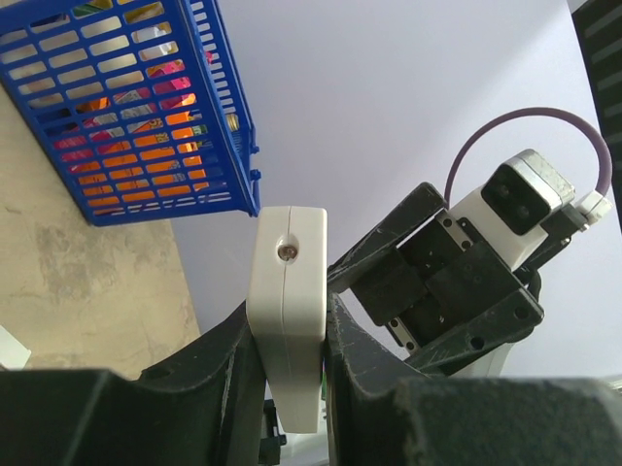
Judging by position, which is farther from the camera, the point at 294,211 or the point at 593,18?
the point at 593,18

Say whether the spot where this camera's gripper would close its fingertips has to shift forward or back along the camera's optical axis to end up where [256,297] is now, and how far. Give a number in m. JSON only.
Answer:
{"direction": "back", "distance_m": 0.054}

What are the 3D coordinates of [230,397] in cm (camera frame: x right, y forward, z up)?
(-1.7, 7.4, -3.2)

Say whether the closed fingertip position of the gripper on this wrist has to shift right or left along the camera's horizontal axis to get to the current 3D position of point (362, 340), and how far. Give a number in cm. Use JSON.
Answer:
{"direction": "right", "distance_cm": 1.9}

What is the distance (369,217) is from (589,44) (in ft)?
7.33

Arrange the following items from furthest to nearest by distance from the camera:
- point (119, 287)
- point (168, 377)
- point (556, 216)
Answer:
point (119, 287)
point (556, 216)
point (168, 377)

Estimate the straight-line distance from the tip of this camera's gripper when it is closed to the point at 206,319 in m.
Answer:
0.71

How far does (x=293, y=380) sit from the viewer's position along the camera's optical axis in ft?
0.41

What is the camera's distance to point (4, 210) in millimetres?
336

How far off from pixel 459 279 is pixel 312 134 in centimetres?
60.6

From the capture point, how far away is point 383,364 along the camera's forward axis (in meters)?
0.08

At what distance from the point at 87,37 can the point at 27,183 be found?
6.12 inches

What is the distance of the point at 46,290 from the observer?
362mm

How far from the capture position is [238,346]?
0.291ft

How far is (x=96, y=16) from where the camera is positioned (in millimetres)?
340

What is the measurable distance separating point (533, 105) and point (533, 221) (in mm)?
703

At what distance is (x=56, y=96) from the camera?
14.94 inches

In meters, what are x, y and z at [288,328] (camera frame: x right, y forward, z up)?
(-0.007, 0.096, -0.023)

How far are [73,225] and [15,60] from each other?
0.17 m

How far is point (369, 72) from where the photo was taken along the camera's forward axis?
2.591 ft

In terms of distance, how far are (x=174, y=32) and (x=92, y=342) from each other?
33.3cm

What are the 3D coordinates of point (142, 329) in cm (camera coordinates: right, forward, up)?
(-24.7, 53.1, -13.2)

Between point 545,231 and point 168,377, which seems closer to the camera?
point 168,377

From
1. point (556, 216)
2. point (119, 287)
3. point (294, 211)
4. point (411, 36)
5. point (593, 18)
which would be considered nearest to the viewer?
point (294, 211)

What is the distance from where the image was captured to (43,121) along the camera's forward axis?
1.286ft

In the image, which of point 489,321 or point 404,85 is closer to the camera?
point 489,321

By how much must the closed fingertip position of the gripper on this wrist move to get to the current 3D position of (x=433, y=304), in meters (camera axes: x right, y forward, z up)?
(0.087, 0.107, -0.022)
